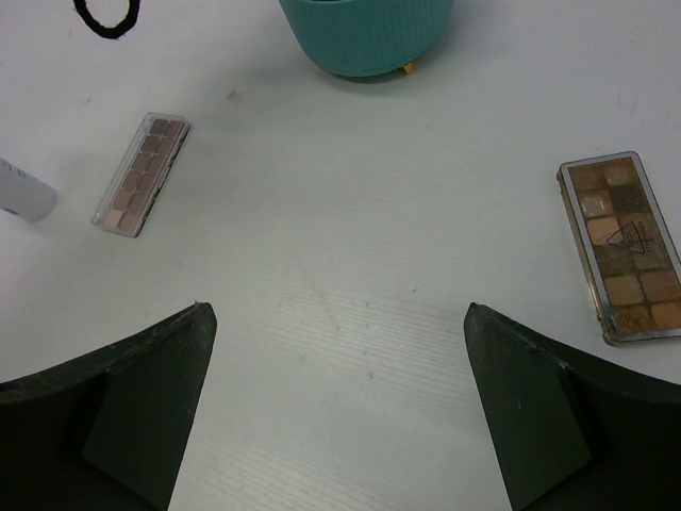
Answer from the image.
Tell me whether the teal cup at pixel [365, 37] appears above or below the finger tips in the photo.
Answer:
The teal cup at pixel [365, 37] appears above the finger tips in the photo.
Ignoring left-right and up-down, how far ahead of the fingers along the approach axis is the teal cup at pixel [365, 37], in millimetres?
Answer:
Around 257 mm forward.
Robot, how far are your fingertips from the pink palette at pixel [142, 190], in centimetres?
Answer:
Around 32.6 cm to the pink palette at pixel [142, 190].
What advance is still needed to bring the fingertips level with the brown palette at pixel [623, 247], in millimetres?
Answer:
101 mm from the fingertips.
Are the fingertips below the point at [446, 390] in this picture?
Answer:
No.
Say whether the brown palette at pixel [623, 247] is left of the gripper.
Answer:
No.
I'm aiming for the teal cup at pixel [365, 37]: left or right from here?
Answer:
My answer: right.
